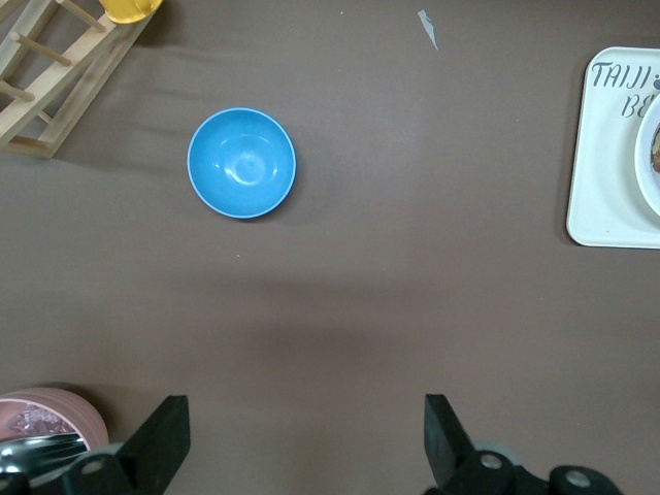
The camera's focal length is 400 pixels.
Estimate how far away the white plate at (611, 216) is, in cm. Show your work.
Real span: about 26.9 cm
Edge pixels: (613, 47), (613, 246)
Span in pixels = 246 - 47 = 199 px
Depth = focal length * real span / span in pixels = 400 * 26.9 / 199 = 54.1 cm
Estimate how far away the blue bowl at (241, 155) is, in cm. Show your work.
Real span: about 13.6 cm
Edge pixels: (241, 108), (241, 218)
Span in pixels = 218 - 108 = 110 px
Depth = focal length * real span / span in pixels = 400 * 13.6 / 110 = 49.5 cm
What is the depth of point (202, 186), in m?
0.51
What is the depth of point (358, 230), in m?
0.56
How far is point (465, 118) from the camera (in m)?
0.54
